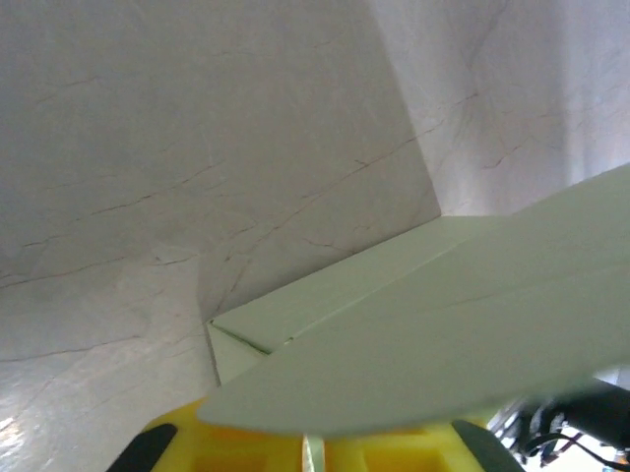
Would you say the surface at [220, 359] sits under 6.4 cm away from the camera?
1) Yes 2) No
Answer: 2) No
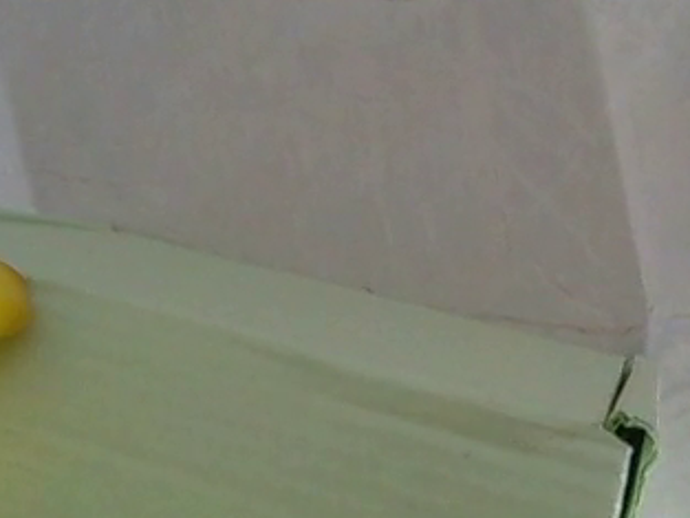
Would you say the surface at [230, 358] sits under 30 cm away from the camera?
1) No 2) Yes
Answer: 2) Yes
